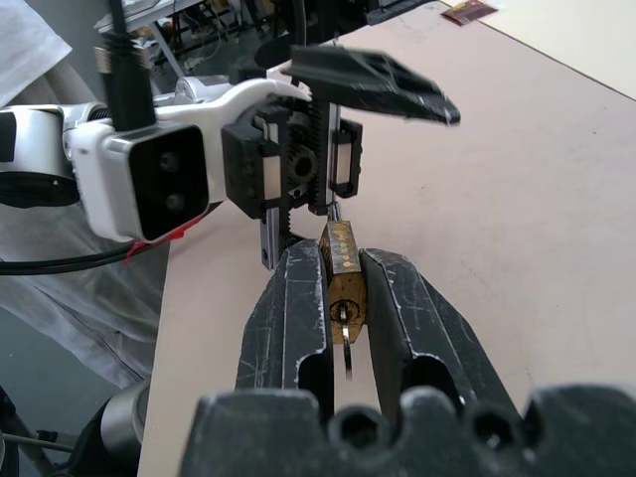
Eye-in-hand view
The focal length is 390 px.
What's the 3D distance the surface at (182, 352) to the surface at (291, 139)?
=> 16.5cm
Do you have the thin silvery key in sight?
=> yes
How far into the scene is the brass padlock, counting from the camera?
=> Somewhere near 9.2cm.
Which would the camera see as farther away: the surface at (526, 320) or the surface at (66, 230)?
=> The surface at (66, 230) is further.
